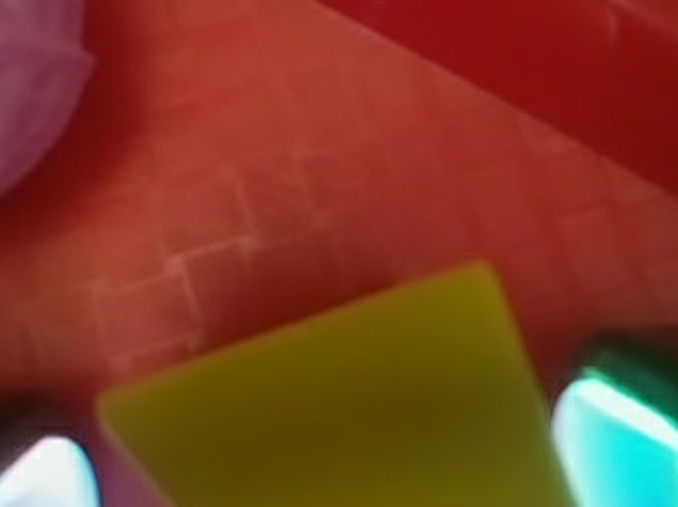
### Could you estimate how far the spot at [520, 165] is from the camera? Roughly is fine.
0.08 metres

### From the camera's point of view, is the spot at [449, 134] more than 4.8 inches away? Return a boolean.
false

